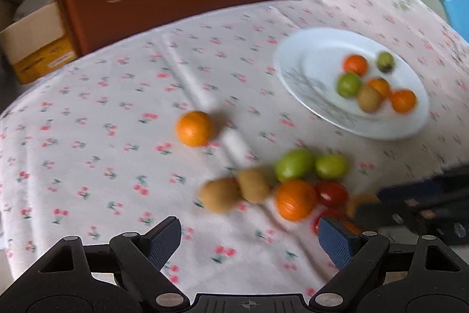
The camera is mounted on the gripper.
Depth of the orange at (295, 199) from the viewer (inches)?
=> 7.7 in
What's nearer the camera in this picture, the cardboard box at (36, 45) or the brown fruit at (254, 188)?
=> The brown fruit
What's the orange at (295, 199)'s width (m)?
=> 0.031 m
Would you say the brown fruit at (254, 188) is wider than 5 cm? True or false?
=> False
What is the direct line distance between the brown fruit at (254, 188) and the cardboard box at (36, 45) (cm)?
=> 45.3 cm
